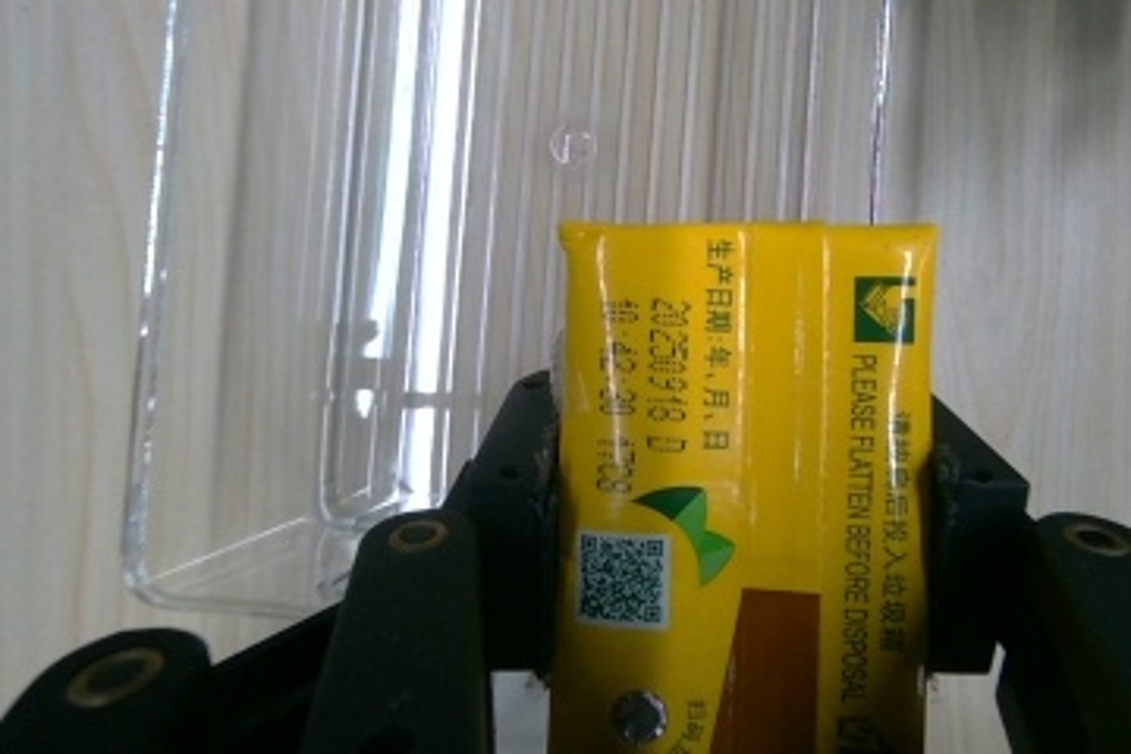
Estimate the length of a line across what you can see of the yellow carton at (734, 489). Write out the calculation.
Real span ≈ 4.1 cm
Edges: (566, 485), (921, 494)
Apparent span = √((921 - 566)² + (494 - 485)²) = 355 px
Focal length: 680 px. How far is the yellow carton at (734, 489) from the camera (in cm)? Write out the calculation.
Distance = focal length · real span / apparent span = 680 · 4.1 / 355 = 7.9 cm
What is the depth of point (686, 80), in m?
0.223
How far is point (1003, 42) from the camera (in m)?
0.220
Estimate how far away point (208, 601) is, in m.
0.223
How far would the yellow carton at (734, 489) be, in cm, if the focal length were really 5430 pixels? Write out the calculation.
Distance = focal length · real span / apparent span = 5430 · 4.1 / 355 = 62.7 cm
